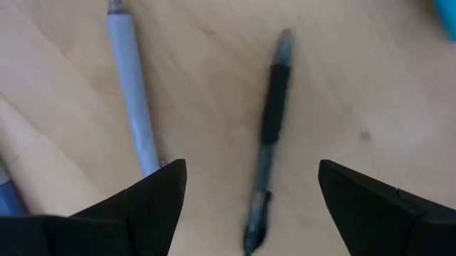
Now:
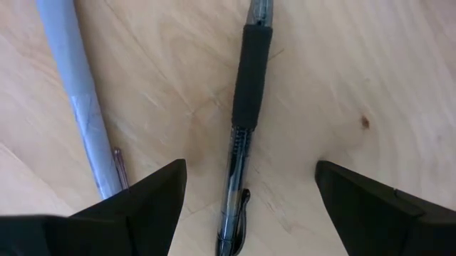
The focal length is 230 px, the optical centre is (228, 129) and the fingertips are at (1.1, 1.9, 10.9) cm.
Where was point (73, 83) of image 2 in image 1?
[135, 110]
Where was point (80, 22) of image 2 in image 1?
[140, 62]
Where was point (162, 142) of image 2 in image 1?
[201, 155]
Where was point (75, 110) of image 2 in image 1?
[133, 131]
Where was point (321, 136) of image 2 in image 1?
[330, 146]
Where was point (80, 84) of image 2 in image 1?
[139, 111]
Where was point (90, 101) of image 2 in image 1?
[147, 123]
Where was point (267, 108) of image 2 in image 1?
[287, 126]
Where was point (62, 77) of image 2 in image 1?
[127, 105]
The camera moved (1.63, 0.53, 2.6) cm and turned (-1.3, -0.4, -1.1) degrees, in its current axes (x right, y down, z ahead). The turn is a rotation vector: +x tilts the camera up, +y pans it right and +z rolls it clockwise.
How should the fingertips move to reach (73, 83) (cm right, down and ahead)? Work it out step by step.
Match in image 1: (135, 110)
Lens distortion: small
Without the rotation = (135, 110) rotated by (1.3, 0.4, 1.1) degrees = (137, 103)
Parallax in x = 137 - 73 = 64 px
Pixels from centre = 137 - 228 = -91 px
Depth = (focal length · move right - pixels from centre · move ahead) / parallax = (230 · 1.63 - (-91) · 2.6) / 64 = (374.9 - (-236.6)) / 64 = 611.5 / 64 = 9.6 cm
Right of the camera = (x - centre x) · depth / focal length = (73 - 228) · 9.6 / 230 = -6.5 cm
Down from the camera = (y - centre y) · depth / focal length = (83 - 129) · 9.6 / 230 = -1.9 cm
From the fingertips = (right, down, depth) - fingertips = (-6.5, -1.9, 9.6) - (1.1, 1.9, 10.9) = (-7.6, -3.8, -1.3) cm
Would the fingertips close on that exact spot? no
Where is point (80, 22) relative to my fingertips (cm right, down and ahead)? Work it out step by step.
Match in image 1: (140, 62)
Lens distortion: small
Without the rotation = (140, 62) rotated by (1.3, 0.4, 1.1) degrees = (143, 55)
Parallax in x = 143 - 80 = 63 px
Pixels from centre = 143 - 228 = -85 px
Depth = (focal length · move right - pixels from centre · move ahead) / parallax = (230 · 1.63 - (-85) · 2.6) / 63 = (374.9 - (-221)) / 63 = 595.9 / 63 = 9.5 cm
Right of the camera ≈ -6.2 cm
Down from the camera ≈ -4.5 cm
From the fingertips = (right, down, depth) - fingertips = (-6.2, -4.5, 9.5) - (1.1, 1.9, 10.9) = (-7.3, -6.4, -1.4) cm
Would the fingertips close on that exact spot? no
